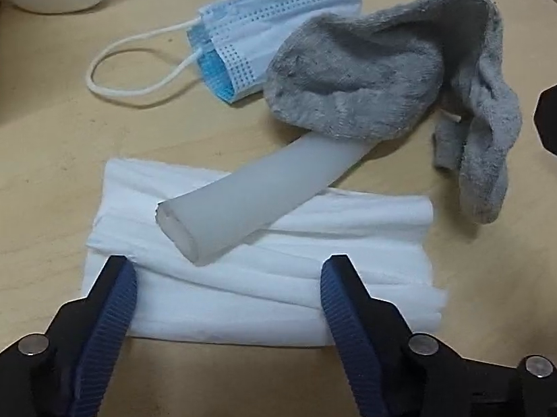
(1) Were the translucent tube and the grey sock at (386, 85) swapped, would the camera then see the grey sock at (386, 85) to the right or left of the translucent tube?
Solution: left
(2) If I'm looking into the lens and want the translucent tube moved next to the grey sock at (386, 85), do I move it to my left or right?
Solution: left
